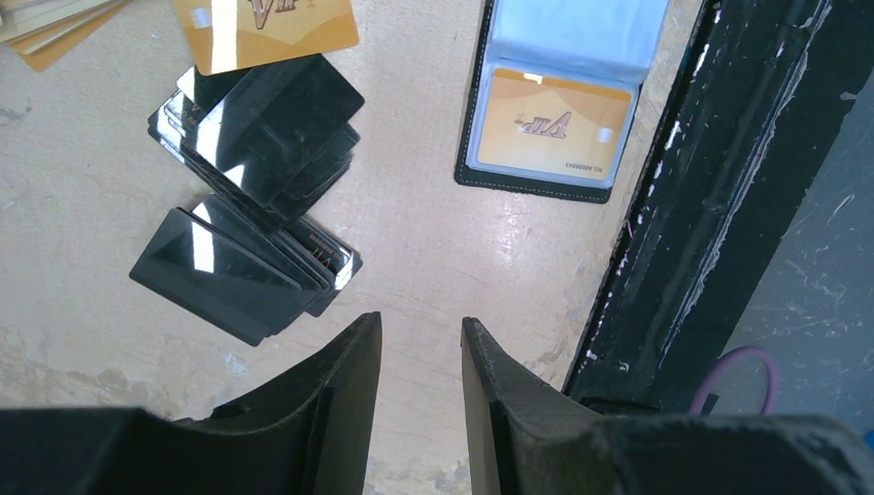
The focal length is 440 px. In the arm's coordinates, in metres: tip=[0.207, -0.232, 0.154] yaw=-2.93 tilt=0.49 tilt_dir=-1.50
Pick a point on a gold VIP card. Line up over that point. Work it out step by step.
Gold VIP card: pixel (246, 33)
Going straight down, the gripper lands at: (412, 209)
Offset right in the picture ≈ -0.085 m
Offset up in the picture ≈ 0.100 m
Picture right, in the arm's axes = (cos(yaw), sin(yaw)) = (cos(-2.93), sin(-2.93)) = (-0.978, -0.210)
Picture up, in the arm's axes = (-sin(yaw), cos(yaw)) = (0.210, -0.978)
Move = offset right × picture right + offset up × picture up = -0.085 × (-0.978, -0.210) + 0.100 × (0.210, -0.978) = (0.104, -0.080) m
Target = tip + move = (0.207, -0.232) + (0.104, -0.080) = (0.311, -0.312) m
Length of the move = √(0.104² + (-0.080)²) = 0.131 m
Already lined up (within 0.02 m)? 0.131 ≥ 0.02, so no
